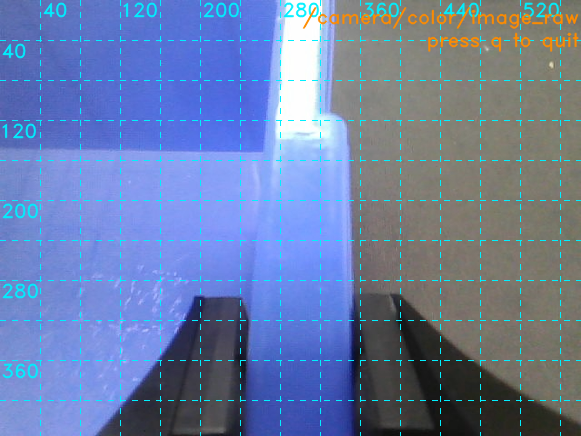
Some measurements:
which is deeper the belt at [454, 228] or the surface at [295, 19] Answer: I think the belt at [454, 228].
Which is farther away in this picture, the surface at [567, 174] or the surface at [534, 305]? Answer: I think the surface at [567, 174].
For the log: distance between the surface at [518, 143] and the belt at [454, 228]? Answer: Just about 167 mm.
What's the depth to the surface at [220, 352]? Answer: It's roughly 91 mm from the lens.
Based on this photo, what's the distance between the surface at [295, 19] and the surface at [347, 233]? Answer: About 68 mm apart.
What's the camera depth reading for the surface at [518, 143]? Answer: Estimated at 574 mm.
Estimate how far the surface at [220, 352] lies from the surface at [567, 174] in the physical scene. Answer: Around 570 mm, point to point.
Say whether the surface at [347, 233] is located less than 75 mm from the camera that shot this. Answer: no
